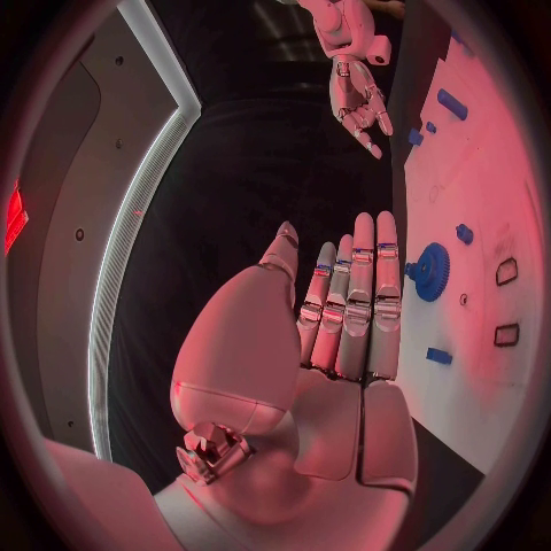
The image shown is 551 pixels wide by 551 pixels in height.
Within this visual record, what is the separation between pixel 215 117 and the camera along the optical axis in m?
1.23

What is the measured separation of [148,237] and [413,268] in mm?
1469

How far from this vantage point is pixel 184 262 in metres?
0.81

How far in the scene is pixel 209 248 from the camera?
2.616 ft

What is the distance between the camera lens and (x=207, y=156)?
1.04 meters

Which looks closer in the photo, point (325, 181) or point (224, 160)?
point (325, 181)

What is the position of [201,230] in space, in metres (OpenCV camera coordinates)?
(-0.454, -0.211, 0.842)

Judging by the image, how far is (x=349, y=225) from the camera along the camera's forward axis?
656mm

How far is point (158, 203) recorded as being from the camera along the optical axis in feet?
3.40

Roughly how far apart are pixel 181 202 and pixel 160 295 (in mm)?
545

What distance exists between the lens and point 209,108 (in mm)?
1353

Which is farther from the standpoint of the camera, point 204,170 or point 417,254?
point 204,170

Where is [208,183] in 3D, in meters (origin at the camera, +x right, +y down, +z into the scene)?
(-0.481, -0.505, 0.941)

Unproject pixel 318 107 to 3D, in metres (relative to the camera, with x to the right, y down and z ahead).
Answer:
(0.312, -1.044, 0.924)

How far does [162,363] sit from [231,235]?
712mm

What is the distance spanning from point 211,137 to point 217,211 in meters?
0.78

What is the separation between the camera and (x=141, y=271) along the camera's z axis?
0.89 m

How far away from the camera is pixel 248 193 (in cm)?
83.0

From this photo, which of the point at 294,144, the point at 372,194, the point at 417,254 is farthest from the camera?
the point at 294,144

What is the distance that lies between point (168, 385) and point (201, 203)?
0.90 m

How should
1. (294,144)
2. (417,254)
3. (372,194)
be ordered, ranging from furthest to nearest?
1. (294,144)
2. (372,194)
3. (417,254)

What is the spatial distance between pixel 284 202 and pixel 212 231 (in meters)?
0.41

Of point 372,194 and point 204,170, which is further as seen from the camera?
point 204,170
